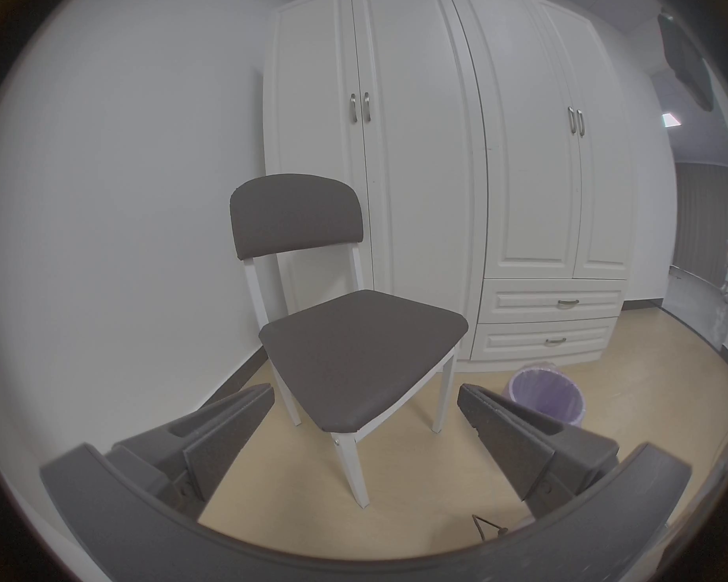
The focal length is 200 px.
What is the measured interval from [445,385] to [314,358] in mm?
374

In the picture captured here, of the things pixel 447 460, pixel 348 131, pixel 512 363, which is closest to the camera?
pixel 447 460

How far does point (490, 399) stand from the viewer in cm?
6.9

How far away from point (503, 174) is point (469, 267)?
0.335 meters

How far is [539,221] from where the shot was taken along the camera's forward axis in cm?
54.4

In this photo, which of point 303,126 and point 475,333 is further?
point 475,333

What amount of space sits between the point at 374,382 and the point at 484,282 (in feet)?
1.925

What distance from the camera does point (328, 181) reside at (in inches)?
21.54

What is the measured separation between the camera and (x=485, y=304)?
2.265 feet

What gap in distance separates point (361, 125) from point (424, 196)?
1.050 ft

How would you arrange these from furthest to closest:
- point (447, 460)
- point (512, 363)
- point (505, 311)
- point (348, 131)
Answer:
point (512, 363), point (505, 311), point (348, 131), point (447, 460)

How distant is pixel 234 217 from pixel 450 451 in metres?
0.880

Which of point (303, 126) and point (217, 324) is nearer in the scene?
point (303, 126)

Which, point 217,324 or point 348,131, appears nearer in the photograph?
point 348,131

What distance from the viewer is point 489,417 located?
0.213 ft

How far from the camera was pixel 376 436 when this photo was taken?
0.593 meters

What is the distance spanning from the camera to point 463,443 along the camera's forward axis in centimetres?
52.2

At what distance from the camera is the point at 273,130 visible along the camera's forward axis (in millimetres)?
615

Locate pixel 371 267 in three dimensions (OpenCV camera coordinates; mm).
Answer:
(27, -86, 734)

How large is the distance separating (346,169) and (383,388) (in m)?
0.657

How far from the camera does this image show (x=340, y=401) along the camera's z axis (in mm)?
253

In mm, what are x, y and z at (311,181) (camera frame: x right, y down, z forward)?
(-144, -301, 511)

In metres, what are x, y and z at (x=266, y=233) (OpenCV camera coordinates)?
(-0.233, -0.136, 0.449)
